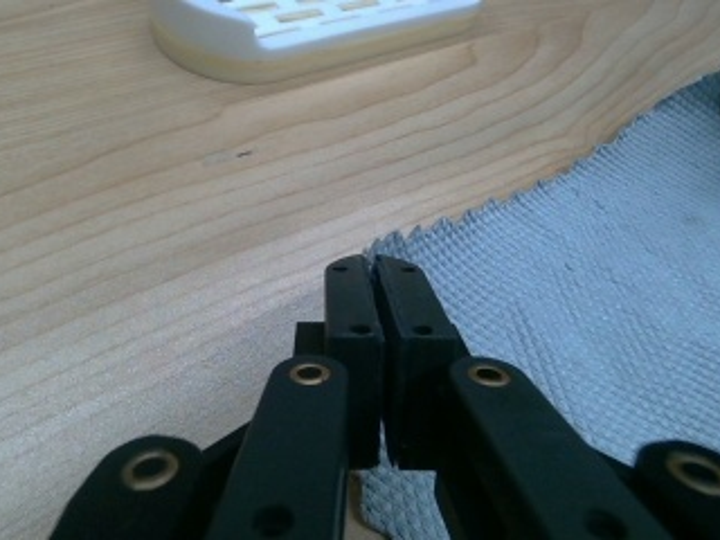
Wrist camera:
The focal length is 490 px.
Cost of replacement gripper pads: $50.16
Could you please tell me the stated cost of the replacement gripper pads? The replacement gripper pads cost $50.16.
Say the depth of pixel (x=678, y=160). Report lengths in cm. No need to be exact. 20
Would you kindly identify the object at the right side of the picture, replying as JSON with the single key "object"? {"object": "blue cloth"}
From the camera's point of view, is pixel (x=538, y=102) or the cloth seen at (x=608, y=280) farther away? pixel (x=538, y=102)
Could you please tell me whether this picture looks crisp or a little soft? The picture looks a little soft, without very crisp detail.
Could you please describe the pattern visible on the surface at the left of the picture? It has a light wood grain pattern with wavy lines.
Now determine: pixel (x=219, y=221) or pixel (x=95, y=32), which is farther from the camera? pixel (x=95, y=32)
